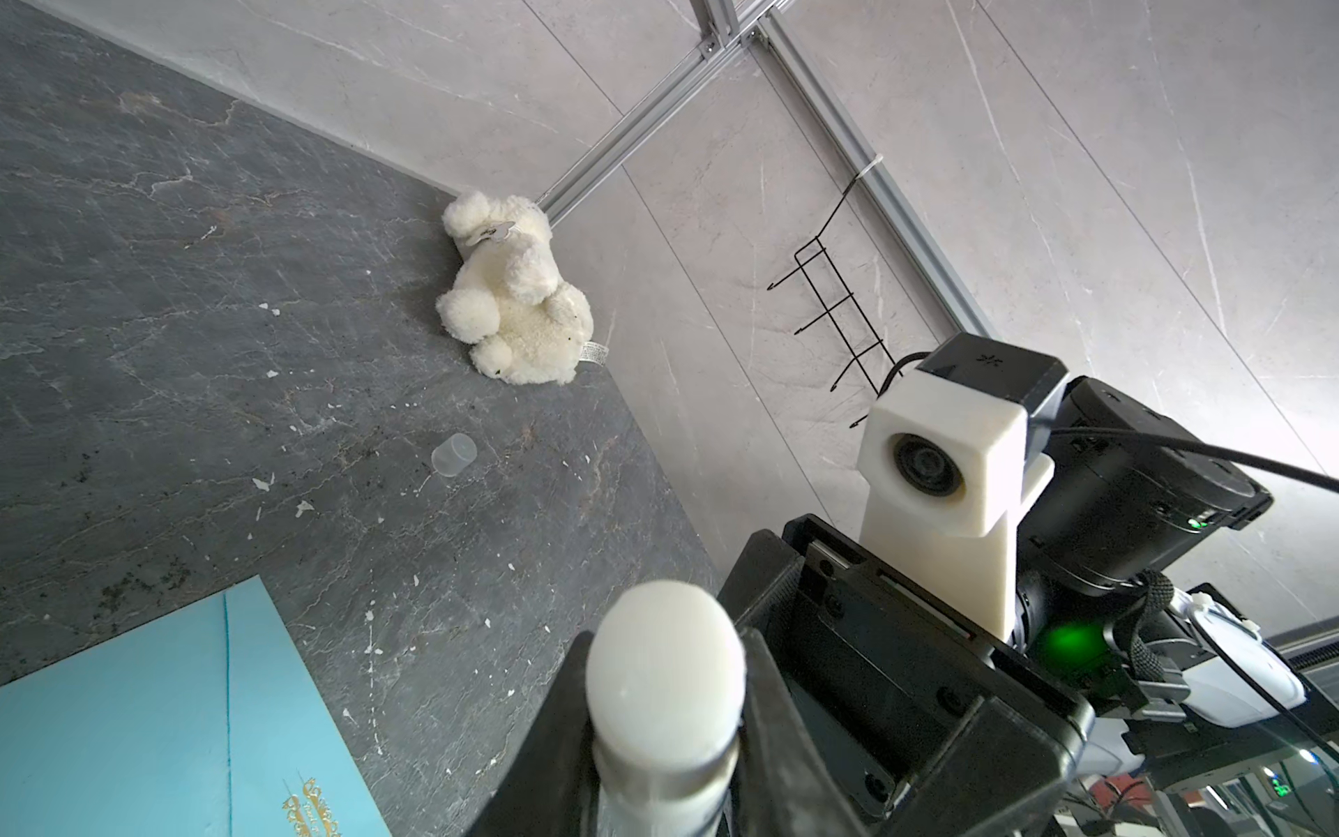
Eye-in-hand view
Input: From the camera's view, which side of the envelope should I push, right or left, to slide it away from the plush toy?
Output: right
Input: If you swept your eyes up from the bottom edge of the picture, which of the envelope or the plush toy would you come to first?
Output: the envelope
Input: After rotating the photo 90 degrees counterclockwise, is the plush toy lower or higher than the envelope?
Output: higher
